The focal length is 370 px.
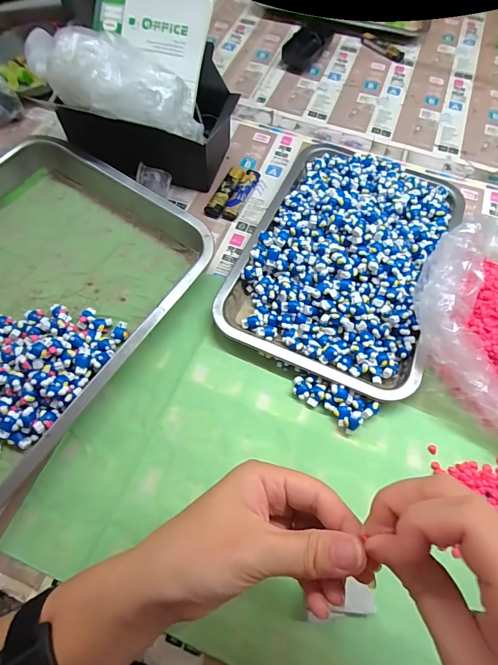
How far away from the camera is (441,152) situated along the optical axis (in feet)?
1.683

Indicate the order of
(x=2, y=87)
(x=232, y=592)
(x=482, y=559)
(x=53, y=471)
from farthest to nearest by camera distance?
(x=2, y=87), (x=53, y=471), (x=232, y=592), (x=482, y=559)

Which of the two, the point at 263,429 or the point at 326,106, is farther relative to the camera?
the point at 326,106

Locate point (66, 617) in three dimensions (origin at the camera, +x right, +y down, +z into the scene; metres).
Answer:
(-0.097, 0.151, 0.196)

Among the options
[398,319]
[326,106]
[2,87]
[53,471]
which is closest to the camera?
[53,471]

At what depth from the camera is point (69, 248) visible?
407mm

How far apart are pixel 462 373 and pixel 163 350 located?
27.5 cm

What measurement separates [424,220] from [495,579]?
1.240ft

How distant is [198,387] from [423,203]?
0.333 m

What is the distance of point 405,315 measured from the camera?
35.6 centimetres

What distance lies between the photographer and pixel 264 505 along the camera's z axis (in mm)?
202

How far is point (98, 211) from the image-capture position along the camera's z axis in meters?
0.427

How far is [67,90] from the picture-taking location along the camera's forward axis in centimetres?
37.7

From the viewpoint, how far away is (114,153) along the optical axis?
0.444 meters

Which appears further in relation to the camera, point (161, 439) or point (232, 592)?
point (161, 439)

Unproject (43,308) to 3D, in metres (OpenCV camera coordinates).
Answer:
(-0.211, -0.024, 0.377)

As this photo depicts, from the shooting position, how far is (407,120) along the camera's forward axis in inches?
21.34

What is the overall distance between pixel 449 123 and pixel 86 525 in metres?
0.678

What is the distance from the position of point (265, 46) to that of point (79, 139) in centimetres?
37.9

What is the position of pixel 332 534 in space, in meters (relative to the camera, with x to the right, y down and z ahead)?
(0.042, 0.101, 0.183)

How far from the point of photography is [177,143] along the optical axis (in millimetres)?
413

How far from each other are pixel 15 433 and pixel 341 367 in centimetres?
29.6
